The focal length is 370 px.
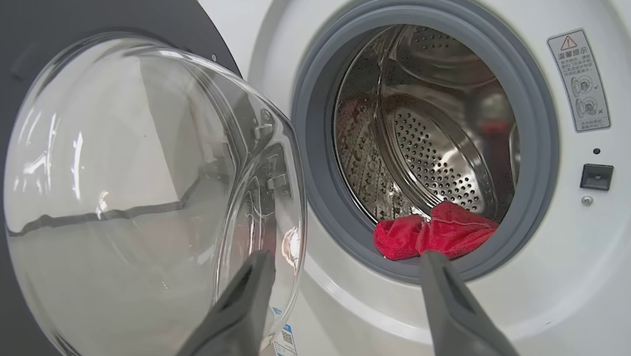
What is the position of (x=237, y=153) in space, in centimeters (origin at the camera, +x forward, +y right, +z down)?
(31.6, -6.5, -2.0)

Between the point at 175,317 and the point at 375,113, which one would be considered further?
the point at 375,113

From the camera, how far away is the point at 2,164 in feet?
0.629

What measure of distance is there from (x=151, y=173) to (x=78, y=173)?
45mm

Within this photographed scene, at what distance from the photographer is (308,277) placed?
573 millimetres

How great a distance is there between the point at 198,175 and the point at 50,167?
96 millimetres

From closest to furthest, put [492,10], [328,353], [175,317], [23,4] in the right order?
[23,4]
[175,317]
[492,10]
[328,353]

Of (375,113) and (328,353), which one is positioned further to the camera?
(375,113)

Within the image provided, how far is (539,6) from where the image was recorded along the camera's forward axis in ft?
0.959

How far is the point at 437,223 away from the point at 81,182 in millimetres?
426

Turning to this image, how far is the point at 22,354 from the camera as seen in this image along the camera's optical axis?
0.190 m

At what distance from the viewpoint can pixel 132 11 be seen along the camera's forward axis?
0.944ft

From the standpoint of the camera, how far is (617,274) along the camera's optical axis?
29.1cm

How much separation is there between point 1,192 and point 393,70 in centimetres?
65.1

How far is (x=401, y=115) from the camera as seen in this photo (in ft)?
2.506

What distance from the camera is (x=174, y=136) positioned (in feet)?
0.898

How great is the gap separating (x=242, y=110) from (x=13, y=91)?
15.7 centimetres

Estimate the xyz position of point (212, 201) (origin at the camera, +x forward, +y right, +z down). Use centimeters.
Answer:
(29.3, -8.0, 1.9)

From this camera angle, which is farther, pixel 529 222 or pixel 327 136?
pixel 327 136

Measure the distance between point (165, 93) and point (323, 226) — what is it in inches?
12.70

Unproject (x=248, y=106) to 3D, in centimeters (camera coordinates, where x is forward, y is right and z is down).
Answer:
(32.8, -5.8, -6.1)

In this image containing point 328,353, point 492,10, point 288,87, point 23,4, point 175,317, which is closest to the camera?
point 23,4

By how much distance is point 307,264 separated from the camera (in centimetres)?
57.2
